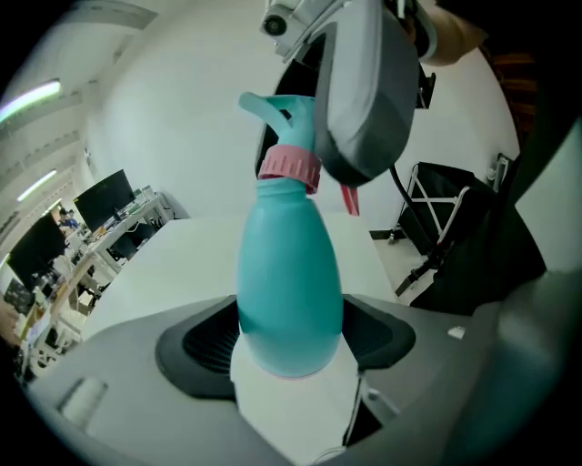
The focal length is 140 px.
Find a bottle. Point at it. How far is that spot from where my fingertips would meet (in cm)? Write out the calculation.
Where the fingertips would meet: pixel (299, 293), depth ≈ 11.0 cm
Bottle: pixel (289, 301), depth ≈ 7.3 cm
Forward = object depth − fingertip depth = 7.3 − 11.0 = -3.7 cm
Right of the fingertips ≈ -0.8 cm
Down from the fingertips ≈ -1.3 cm
Distance = √(forward² + right² + down²) = √((-3.7)² + (-0.8)² + (-1.3)²) = 4.0 cm
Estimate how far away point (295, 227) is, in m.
0.075
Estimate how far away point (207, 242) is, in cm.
36.4
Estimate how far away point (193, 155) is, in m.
0.970
